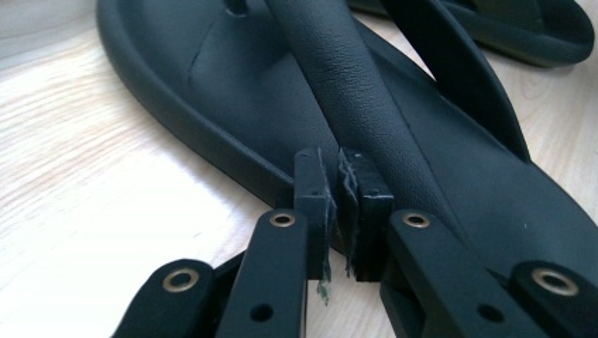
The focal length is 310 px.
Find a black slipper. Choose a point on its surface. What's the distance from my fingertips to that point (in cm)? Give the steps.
Where the fingertips would meet: pixel (326, 174), depth: about 11.2 cm
Black slipper: pixel (215, 64), depth: about 13.9 cm
Forward = object depth - fingertip depth = 13.9 - 11.2 = 2.7 cm
Right of the fingertips: about -4.8 cm
Down from the fingertips: about -5.0 cm
Total distance = sqrt(forward^2 + right^2 + down^2) = sqrt(2.7^2 + (-4.8)^2 + (-5.0)^2) = 7.4 cm
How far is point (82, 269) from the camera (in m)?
0.105
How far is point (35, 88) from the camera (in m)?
0.125
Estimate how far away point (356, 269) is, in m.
0.083
